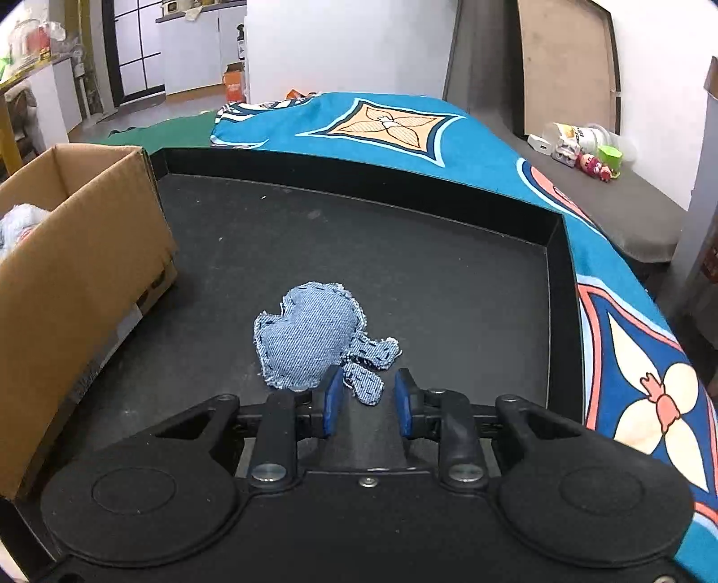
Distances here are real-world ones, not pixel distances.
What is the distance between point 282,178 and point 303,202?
4.0 centimetres

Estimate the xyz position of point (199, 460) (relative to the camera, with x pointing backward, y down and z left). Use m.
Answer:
(-0.055, 0.033, 0.034)

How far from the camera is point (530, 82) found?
0.490m

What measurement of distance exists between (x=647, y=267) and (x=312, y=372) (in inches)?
16.61

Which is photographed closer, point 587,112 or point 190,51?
point 587,112

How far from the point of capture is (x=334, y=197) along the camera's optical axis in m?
0.272

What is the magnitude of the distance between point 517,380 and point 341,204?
18.7cm

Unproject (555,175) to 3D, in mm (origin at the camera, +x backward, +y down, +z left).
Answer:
(-435, -184, -287)

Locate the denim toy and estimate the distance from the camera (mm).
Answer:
[310,337], 158 mm

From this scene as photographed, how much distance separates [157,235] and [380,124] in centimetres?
34.5

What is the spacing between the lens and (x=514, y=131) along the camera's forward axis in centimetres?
55.8

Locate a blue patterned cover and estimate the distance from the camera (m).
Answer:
[391,121], 0.420 m

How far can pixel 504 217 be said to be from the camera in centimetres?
24.0

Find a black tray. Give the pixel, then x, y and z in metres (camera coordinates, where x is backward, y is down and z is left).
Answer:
[449, 269], at (-0.219, -0.017, -0.054)

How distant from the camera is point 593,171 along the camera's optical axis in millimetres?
462

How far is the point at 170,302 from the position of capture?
19.2 cm

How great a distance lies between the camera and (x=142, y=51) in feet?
5.987

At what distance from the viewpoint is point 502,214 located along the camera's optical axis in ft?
0.784

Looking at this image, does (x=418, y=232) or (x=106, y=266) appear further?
(x=418, y=232)

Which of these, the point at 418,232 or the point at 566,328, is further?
the point at 418,232
